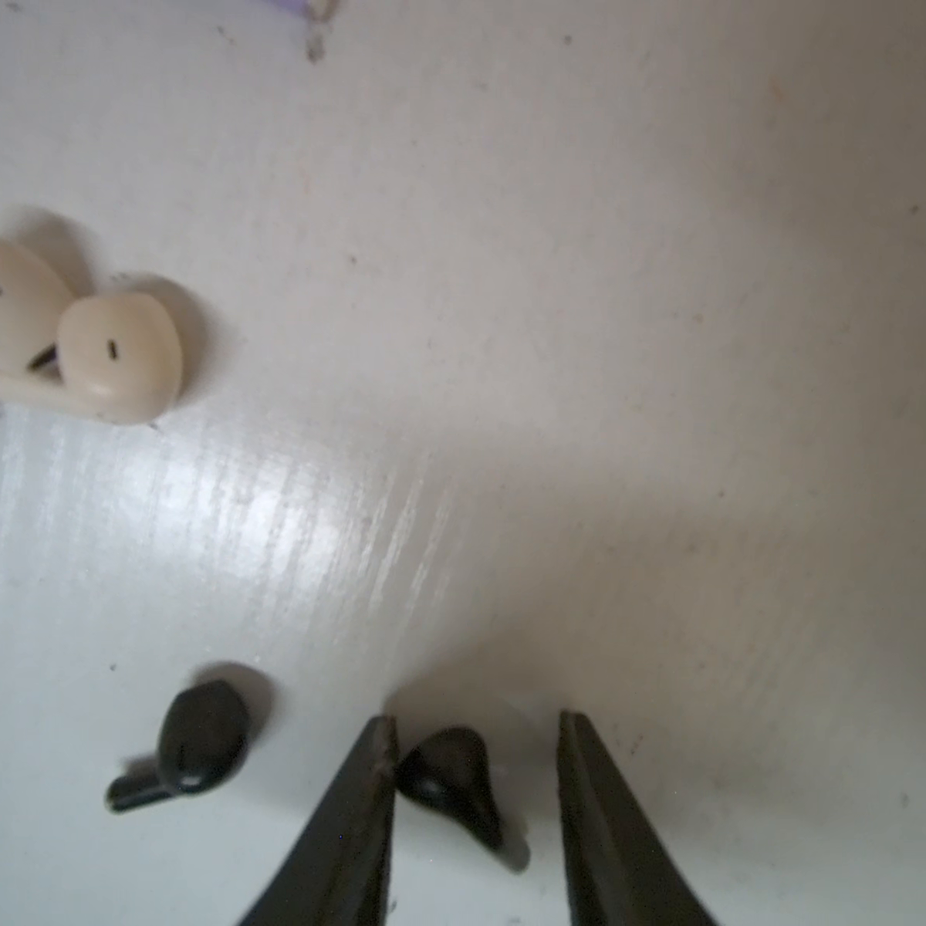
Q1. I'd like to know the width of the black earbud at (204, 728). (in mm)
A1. Somewhere near 12 millimetres.

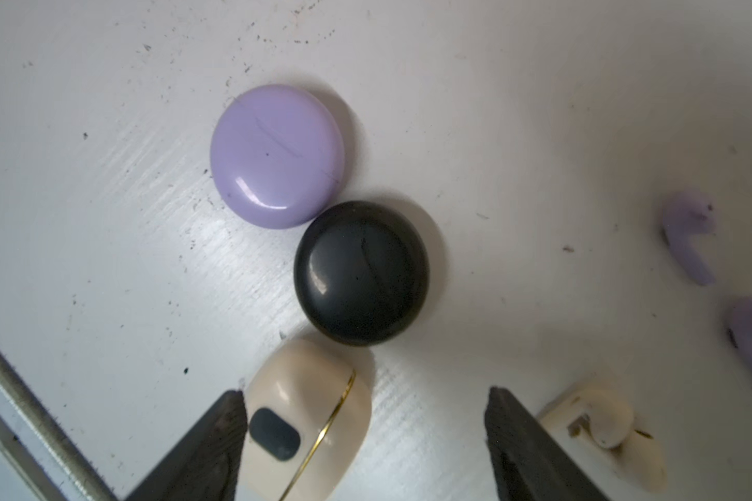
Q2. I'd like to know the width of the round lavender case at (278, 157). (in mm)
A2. Somewhere near 47 millimetres.

